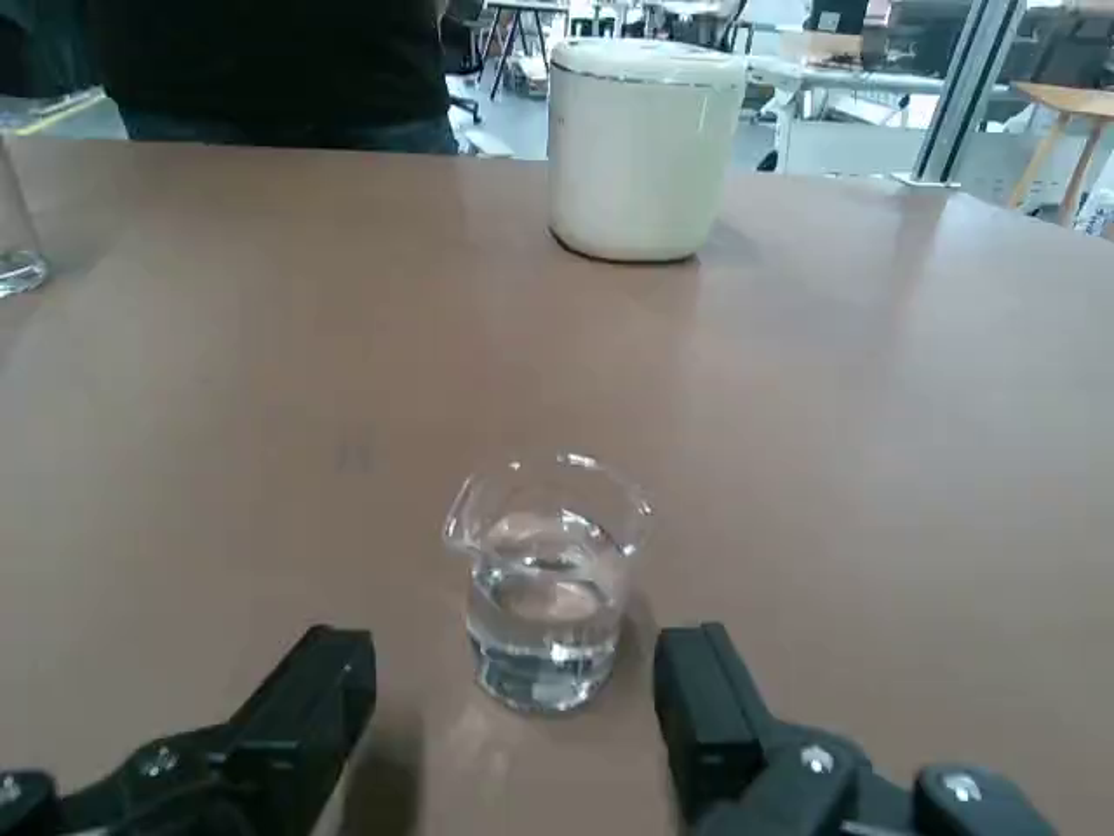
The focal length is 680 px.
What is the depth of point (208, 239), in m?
0.47
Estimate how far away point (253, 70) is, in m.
0.69
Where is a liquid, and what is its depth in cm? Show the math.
Pixel: (528, 636)
Edge pixels: (468, 603), (621, 618)
Span in the image = sqrt((621 - 468)^2 + (618 - 603)^2) = 154 px
Physical span ≈ 4.4 cm
Depth = focal length * physical span / span in the image = 680 * 4.4 / 154 = 19.4 cm
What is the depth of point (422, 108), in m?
0.78
